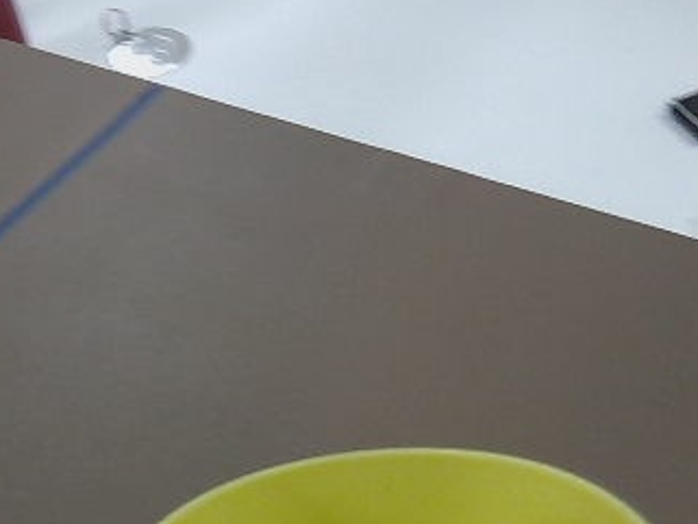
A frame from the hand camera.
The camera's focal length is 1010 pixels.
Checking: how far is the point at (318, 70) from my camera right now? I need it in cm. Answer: 71.7 centimetres
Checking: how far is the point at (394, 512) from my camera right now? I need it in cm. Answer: 17.3 centimetres
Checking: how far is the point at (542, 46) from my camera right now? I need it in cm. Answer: 76.1 centimetres
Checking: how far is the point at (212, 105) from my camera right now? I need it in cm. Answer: 65.1 centimetres
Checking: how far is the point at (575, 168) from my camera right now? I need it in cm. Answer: 61.4 centimetres
